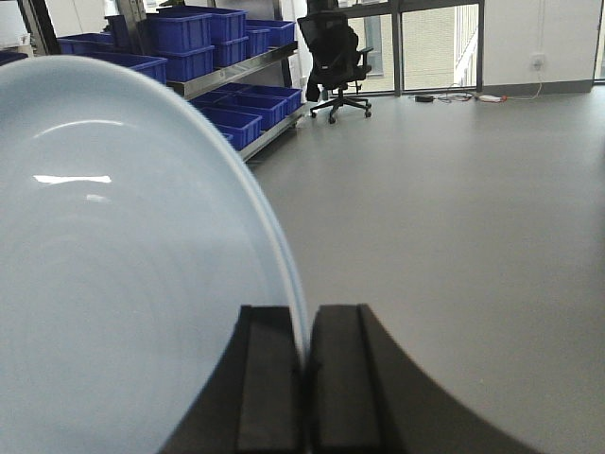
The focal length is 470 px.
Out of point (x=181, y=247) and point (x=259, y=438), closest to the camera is point (x=259, y=438).
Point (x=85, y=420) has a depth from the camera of 173 mm.
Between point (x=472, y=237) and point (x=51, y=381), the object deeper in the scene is point (x=472, y=237).
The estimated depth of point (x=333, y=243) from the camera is 2169 mm.
